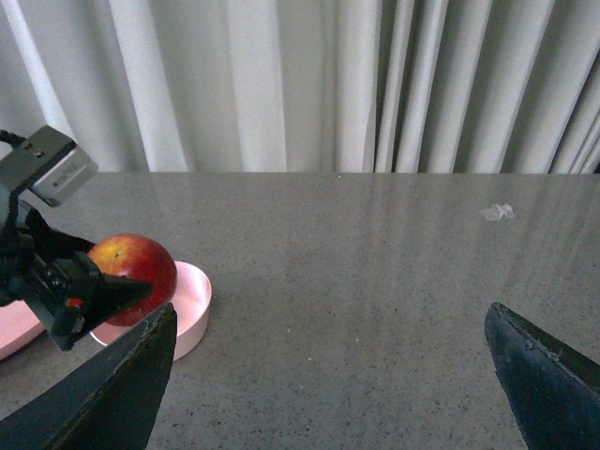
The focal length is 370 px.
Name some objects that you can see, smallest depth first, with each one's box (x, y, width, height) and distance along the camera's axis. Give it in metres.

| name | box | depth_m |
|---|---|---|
| pink plate | [0, 300, 44, 60] | 0.395 |
| pink plate | [90, 262, 122, 99] | 0.413 |
| white curtain | [0, 0, 600, 173] | 0.642 |

